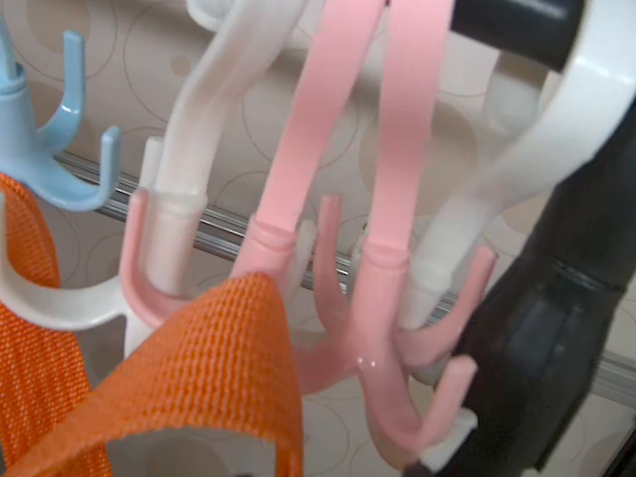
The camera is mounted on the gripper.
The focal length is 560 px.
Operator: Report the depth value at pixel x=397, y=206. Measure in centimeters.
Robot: Around 12.3 cm.
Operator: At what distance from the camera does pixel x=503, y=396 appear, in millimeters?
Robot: Roughly 131 mm from the viewpoint.
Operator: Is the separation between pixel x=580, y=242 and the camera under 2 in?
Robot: nope
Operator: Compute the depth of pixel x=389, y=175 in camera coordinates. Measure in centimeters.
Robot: About 11.8 cm.
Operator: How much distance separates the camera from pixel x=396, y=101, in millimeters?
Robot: The depth is 106 mm.
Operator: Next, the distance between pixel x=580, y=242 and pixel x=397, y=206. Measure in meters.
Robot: It's about 0.040 m.
